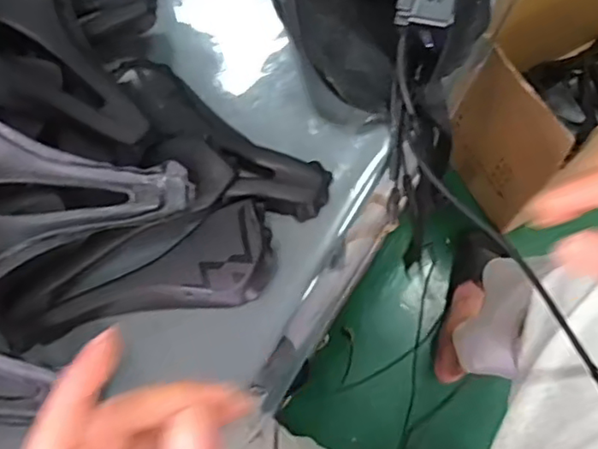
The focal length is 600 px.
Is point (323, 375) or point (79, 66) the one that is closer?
point (79, 66)

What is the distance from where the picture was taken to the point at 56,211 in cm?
50.7

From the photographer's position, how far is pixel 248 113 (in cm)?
58.4

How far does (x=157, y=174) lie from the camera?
0.513 meters

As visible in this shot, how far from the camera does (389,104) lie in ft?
1.800

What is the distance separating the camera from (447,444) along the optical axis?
1.274m

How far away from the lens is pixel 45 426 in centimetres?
23.2

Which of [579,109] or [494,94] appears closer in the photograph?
[494,94]

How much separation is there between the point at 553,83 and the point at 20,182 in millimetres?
1355

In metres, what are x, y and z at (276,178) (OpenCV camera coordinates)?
(-0.019, -0.041, 0.533)

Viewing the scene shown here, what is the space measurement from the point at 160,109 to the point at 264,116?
3.90 inches

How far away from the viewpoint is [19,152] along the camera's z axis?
487mm

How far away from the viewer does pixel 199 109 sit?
0.580m

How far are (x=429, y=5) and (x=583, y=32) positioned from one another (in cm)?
151.8

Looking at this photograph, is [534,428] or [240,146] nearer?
[240,146]

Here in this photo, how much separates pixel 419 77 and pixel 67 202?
33.0cm

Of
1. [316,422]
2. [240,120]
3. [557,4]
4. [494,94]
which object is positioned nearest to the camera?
[240,120]

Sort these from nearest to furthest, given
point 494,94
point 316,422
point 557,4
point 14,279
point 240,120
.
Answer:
point 14,279 → point 240,120 → point 494,94 → point 316,422 → point 557,4

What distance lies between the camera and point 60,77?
55.2 cm

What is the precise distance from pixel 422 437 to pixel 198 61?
98.9 centimetres

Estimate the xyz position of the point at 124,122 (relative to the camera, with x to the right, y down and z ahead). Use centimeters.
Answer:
(-15.2, -9.1, 52.9)

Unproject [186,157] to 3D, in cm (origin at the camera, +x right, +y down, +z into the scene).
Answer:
(-9.9, -6.0, 53.1)

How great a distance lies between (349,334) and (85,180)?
97.3 cm
